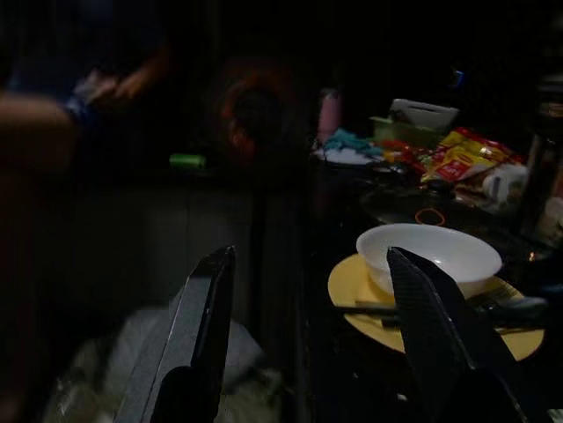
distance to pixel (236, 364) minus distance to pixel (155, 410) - 793 millimetres
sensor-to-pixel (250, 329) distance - 1003 millimetres
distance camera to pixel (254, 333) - 1005 millimetres
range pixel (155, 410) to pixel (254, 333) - 1003 millimetres
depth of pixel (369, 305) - 368 millimetres
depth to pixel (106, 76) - 957 millimetres
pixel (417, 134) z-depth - 1079 millimetres
